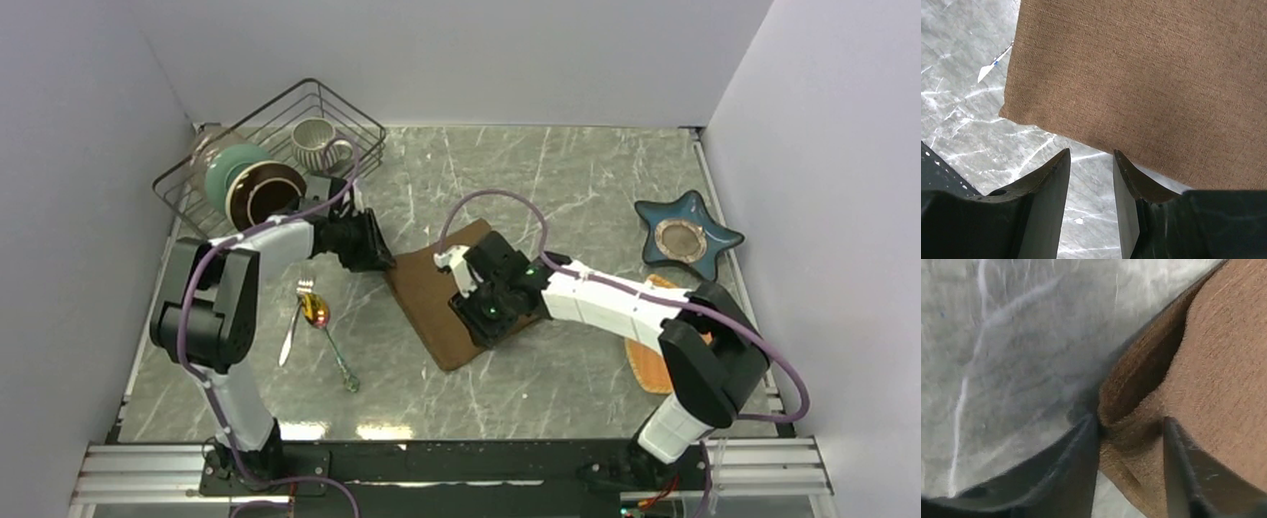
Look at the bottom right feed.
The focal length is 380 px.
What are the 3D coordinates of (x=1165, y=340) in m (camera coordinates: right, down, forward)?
(0.032, -0.021, 0.167)

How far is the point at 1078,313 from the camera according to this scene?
0.493ft

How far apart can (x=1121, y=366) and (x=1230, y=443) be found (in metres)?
0.095

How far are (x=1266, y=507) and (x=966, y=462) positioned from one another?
0.466ft

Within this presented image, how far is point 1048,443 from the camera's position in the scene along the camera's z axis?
170 millimetres

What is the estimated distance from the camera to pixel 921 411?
0.141 metres

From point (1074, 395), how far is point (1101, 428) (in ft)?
0.060

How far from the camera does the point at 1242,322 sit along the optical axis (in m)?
0.185

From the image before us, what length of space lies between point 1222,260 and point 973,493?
0.148m

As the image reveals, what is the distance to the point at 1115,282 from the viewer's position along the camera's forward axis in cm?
15.1

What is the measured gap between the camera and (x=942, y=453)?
5.95 inches

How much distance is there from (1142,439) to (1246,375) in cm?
7.5

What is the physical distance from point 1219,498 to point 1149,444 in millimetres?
105

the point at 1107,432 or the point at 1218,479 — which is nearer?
the point at 1218,479

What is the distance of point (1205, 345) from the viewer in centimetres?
17.7

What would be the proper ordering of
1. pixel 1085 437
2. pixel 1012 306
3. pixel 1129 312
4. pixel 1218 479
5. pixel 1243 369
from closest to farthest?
1. pixel 1218 479
2. pixel 1085 437
3. pixel 1012 306
4. pixel 1129 312
5. pixel 1243 369

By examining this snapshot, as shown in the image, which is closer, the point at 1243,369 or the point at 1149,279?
the point at 1149,279

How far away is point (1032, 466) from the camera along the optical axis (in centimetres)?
9.4

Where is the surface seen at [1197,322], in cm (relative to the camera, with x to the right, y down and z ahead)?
(4.7, -3.0, 16.9)

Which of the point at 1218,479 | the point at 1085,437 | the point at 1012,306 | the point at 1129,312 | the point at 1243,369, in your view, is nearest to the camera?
the point at 1218,479

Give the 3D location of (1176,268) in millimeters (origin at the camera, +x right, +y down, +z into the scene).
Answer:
(36, -52, 160)

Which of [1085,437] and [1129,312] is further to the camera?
[1129,312]

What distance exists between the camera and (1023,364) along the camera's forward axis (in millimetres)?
150
